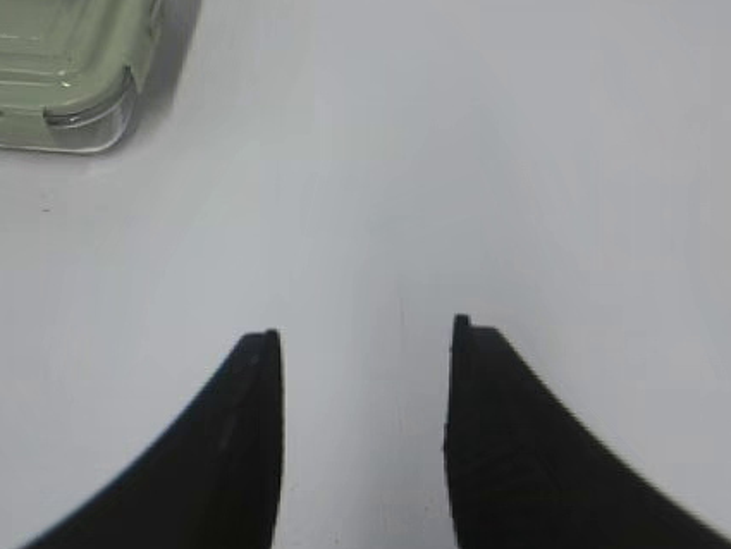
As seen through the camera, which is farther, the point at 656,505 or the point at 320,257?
the point at 320,257

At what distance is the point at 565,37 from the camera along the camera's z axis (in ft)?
1.460

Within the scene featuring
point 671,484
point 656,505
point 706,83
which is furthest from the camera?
point 706,83

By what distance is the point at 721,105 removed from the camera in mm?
419

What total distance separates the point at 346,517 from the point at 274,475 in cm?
22.2

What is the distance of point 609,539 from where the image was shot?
0.072m

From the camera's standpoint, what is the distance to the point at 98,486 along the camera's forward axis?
33.6 cm

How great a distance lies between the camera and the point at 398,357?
0.358m

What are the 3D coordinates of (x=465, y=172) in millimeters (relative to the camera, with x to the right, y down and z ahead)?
(48, -49, 403)

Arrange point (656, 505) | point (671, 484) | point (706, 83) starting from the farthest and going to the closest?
point (706, 83) → point (671, 484) → point (656, 505)

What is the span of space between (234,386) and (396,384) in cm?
25.7

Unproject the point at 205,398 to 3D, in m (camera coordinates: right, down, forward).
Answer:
(-0.018, 0.014, 0.097)

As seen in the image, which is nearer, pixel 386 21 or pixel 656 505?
pixel 656 505

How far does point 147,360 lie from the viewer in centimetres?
36.1

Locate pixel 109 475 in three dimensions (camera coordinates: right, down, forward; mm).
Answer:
(-99, 78, 337)

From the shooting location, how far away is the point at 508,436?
0.090 metres

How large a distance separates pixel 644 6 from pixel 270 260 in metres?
0.252

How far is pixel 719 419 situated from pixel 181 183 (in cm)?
25.9

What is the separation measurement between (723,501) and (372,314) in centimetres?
15.4

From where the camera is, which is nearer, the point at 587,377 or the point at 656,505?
the point at 656,505

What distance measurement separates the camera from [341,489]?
33.2 centimetres

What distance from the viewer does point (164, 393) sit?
0.353 meters

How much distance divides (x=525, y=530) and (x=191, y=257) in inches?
12.59
